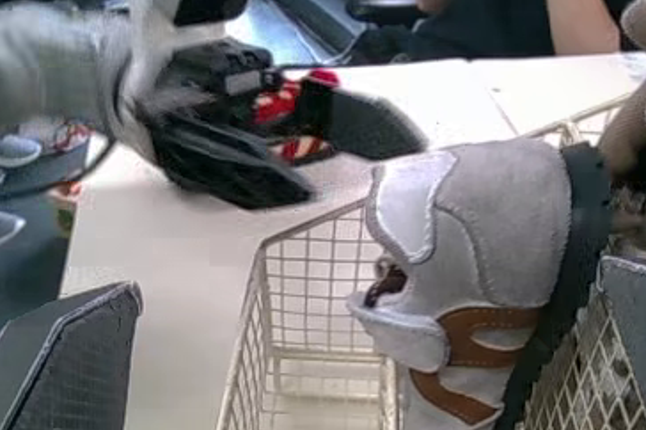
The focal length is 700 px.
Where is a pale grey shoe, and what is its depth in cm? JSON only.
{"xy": [490, 231], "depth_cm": 19.5}
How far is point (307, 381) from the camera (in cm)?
42.0
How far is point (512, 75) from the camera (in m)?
0.724
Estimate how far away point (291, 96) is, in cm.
32.9
